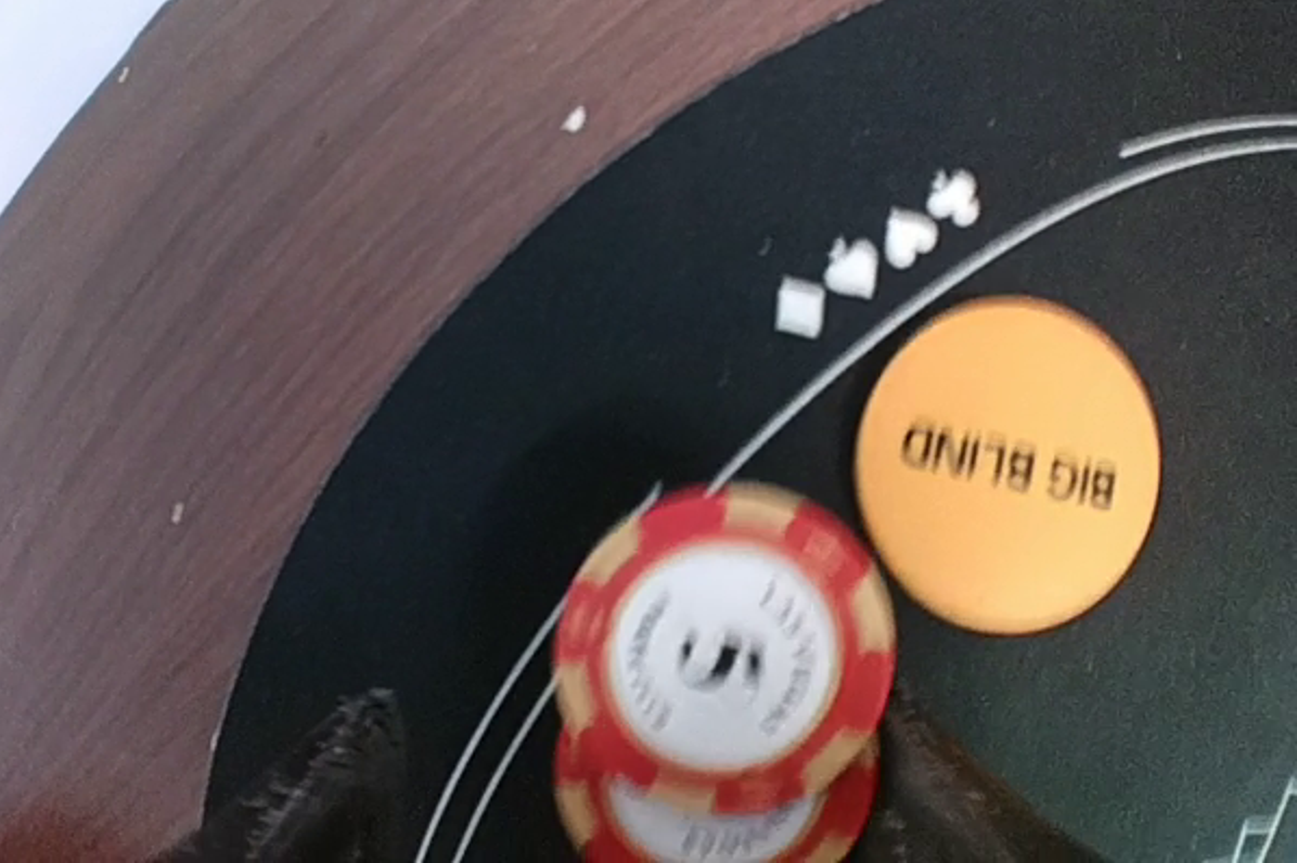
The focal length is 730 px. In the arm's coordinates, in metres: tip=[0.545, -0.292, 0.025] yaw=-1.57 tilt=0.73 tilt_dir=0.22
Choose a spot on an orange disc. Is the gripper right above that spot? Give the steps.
Orange disc: at (1009, 452)
Where the gripper would land: (630, 737)
Offset right in the picture ≈ 0.056 m
Offset up in the picture ≈ 0.039 m
Picture right, in the arm's axes = (cos(yaw), sin(yaw)) = (cos(-1.57), sin(-1.57)) = (0.001, -1.000)
Picture up, in the arm's axes = (-sin(yaw), cos(yaw)) = (1.000, 0.001)
Move = offset right × picture right + offset up × picture up = 0.056 × (0.001, -1.000) + 0.039 × (1.000, 0.001) = (0.039, -0.056) m
Goal = tip + move = (0.545, -0.292) + (0.039, -0.056) = (0.584, -0.348) m
Length of the move = √(0.039² + (-0.056)²) = 0.068 m
Lined up (within 0.02 m)? 0.068 ≥ 0.02, so no
